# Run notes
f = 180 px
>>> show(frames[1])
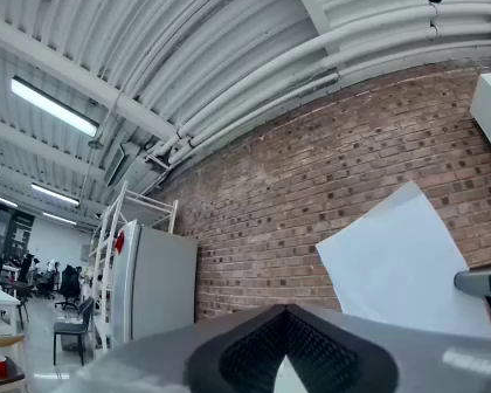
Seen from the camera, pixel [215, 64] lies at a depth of 1.459 meters.
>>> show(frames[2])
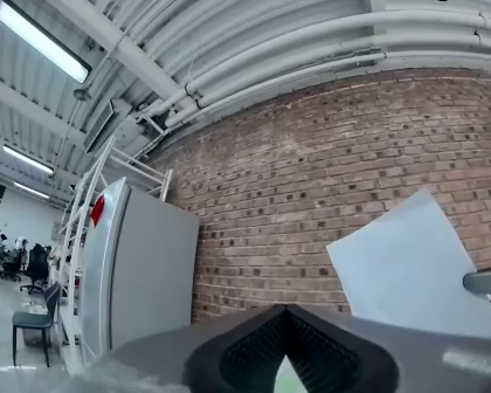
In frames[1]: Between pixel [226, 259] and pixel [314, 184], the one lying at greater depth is pixel [226, 259].
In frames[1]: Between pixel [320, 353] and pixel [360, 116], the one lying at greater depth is pixel [360, 116].
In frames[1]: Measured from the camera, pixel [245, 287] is 1.064 meters away.
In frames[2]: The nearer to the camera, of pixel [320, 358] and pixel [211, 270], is pixel [320, 358].
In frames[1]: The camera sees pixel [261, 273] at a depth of 1.028 meters.
